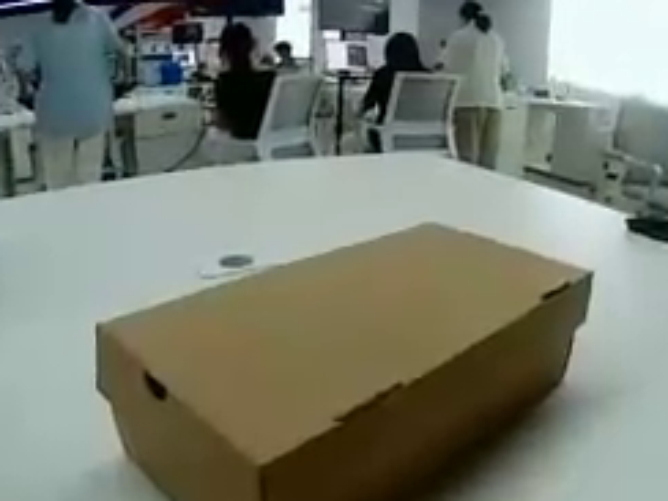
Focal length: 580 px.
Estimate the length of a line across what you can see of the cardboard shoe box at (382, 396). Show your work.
Physical size ~ 16.5 cm
Opposite edges: (283, 265), (442, 475)
Apparent size = sqrt((442 - 283)**2 + (475 - 265)**2) = 263 px
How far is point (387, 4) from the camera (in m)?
3.639
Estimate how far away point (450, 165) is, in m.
1.248
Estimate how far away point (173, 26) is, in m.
5.476
